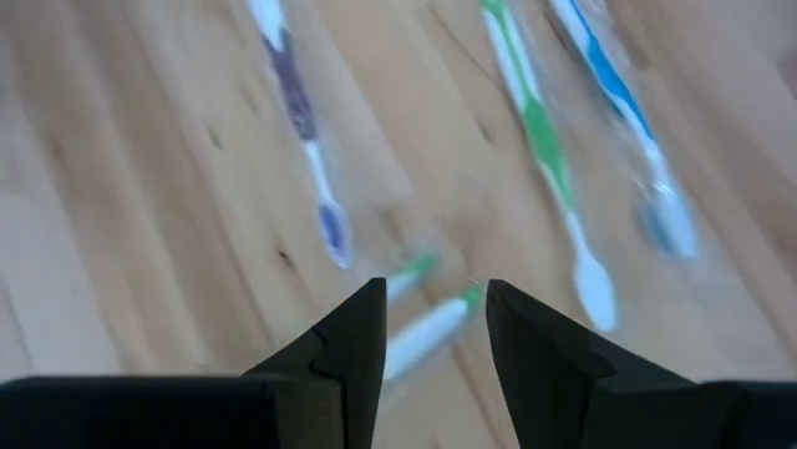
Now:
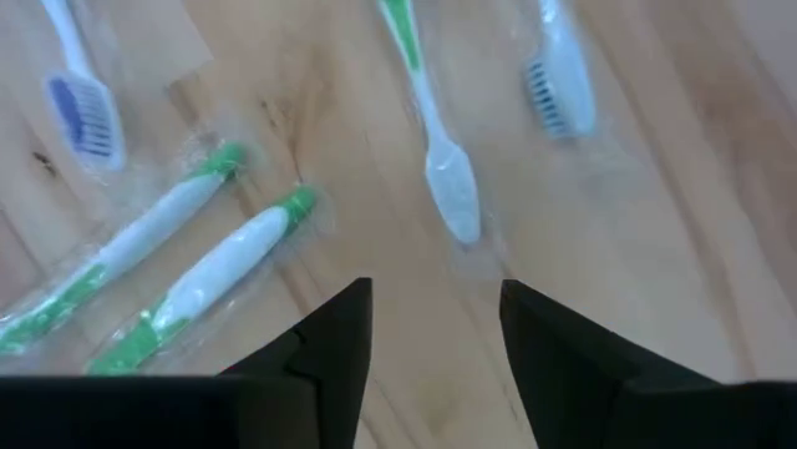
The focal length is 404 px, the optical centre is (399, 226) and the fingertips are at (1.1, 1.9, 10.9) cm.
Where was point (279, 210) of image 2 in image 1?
[460, 300]
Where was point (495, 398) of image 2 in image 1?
out of view
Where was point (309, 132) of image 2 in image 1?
[481, 246]
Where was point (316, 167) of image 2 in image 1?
[485, 271]
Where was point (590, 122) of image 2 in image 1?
[694, 251]
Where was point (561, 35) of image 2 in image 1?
[669, 191]
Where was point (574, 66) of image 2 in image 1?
[680, 212]
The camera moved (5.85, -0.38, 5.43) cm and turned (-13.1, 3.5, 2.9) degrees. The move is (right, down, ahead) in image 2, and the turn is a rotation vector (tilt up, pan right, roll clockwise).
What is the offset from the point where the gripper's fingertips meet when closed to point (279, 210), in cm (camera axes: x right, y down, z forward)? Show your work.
Match in image 1: (460, 300)
Lens distortion: small
Without the rotation = (460, 300) rotated by (13.1, -3.5, -2.9) degrees = (435, 204)
Parallax in x = 435 - 279 = 156 px
Pixels from centre = 435 - 399 = 36 px
Depth = (focal length × move right - pixels from centre × move ahead) / parallax = (404 × 5.85 - 36 × 5.43) / 156 = (2363.4 - 195.48) / 156 = 2167.92 / 156 = 13.9 cm
Right of the camera = (x - centre x) × depth / focal length = (279 - 399) × 13.9 / 404 = -4.1 cm
Down from the camera = (y - centre y) × depth / focal length = (210 - 226) × 13.9 / 404 = -0.6 cm
From the fingertips = (right, down, depth) - fingertips = (-4.1, -0.6, 13.9) - (1.1, 1.9, 10.9) = (-5.2, -2.5, 3.0) cm
If I closed now, would that point be between the fingertips? no
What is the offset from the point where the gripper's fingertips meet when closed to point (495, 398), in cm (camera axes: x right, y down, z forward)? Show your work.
Match in image 1: out of view, so can't triangulate
Estimated depth ≈ 14.6 cm
Right of the camera = (x - centre x) × depth / focal length = (495 - 399) × 14.6 / 404 = 3.5 cm
Down from the camera = (y - centre y) × depth / focal length = (398 - 226) × 14.6 / 404 = 6.2 cm
From the fingertips = (right, down, depth) - fingertips = (3.5, 6.2, 14.6) - (1.1, 1.9, 10.9) = (2.4, 4.3, 3.7) cm
If I closed now, would that point be between the fingertips? no
